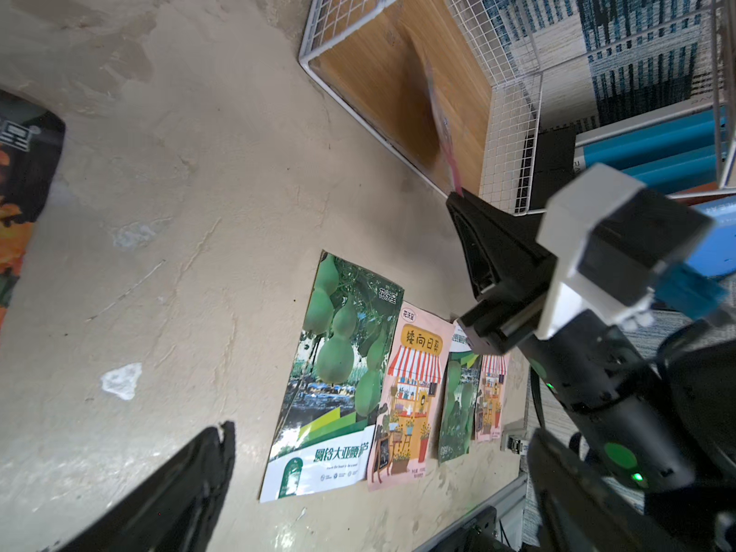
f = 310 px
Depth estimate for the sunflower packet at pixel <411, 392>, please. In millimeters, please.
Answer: 348 millimeters.
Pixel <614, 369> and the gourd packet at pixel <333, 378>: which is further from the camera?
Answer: The gourd packet at pixel <333, 378> is farther.
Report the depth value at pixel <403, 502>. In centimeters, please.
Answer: Looks like 34.5 centimeters.
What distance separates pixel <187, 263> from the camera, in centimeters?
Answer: I'd estimate 18.2 centimeters.
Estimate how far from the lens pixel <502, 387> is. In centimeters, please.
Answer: I'd estimate 55.1 centimeters.
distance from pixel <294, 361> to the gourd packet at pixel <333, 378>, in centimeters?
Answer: Close to 4.4 centimeters.
